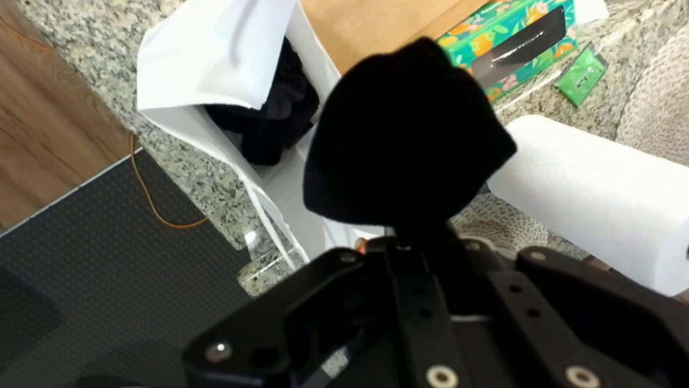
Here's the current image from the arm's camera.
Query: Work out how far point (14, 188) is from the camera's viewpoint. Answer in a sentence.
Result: The distance between the lens and point (14, 188) is 1.29 m.
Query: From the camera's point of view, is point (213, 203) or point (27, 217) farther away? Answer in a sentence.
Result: Of point (27, 217) and point (213, 203), the more distant from the viewpoint is point (27, 217).
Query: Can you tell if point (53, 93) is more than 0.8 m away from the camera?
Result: yes
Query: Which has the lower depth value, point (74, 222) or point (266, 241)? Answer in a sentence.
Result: Looking at point (74, 222) and point (266, 241), the camera sits closer to point (266, 241).
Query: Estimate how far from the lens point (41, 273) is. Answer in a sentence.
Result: Point (41, 273) sits 1.43 m from the camera.
